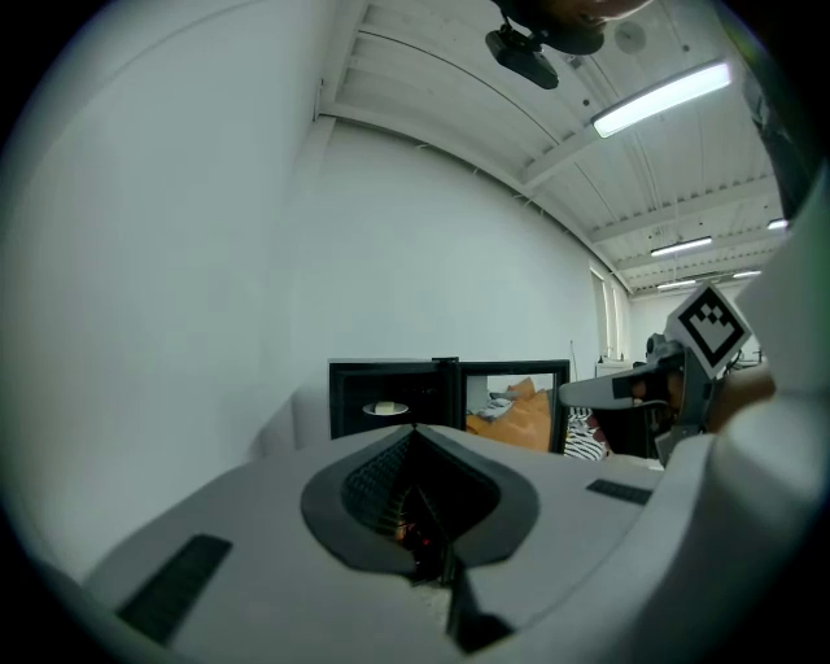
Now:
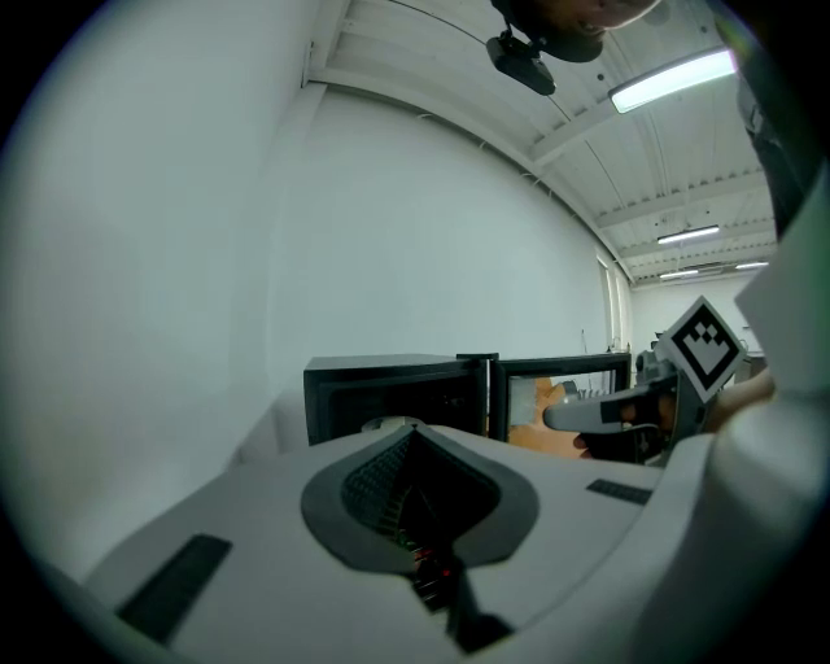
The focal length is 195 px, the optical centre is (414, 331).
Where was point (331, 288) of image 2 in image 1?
[342, 306]
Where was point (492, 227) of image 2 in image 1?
[481, 249]
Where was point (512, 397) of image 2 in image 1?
[470, 389]
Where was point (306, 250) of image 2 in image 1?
[323, 275]
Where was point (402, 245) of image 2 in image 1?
[401, 270]
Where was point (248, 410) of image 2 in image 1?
[273, 401]
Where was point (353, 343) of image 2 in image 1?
[359, 349]
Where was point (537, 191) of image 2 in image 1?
[529, 211]
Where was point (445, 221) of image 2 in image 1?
[438, 246]
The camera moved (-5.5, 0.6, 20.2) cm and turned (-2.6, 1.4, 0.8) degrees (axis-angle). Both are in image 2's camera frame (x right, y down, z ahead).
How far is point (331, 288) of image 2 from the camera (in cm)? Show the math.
Same point in image 1: (342, 306)
Lens distortion: small
Without the rotation = (342, 306) rotated by (2.6, -1.4, -0.8) degrees = (336, 298)
Disparity in y = 298 - 288 = 10 px
Pixels from centre = 298 - 331 = -33 px
Depth = (focal length · move down - pixels from centre · move ahead) / disparity = (195 · 0.6 - (-33) · 20.2) / 10 = (117 - (-666.6)) / 10 = 783.6 / 10 = 78.4 cm
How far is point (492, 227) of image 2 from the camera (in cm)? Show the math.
Same point in image 1: (481, 249)
Lens distortion: too large to triangulate
Estimated depth ≈ 125.4 cm
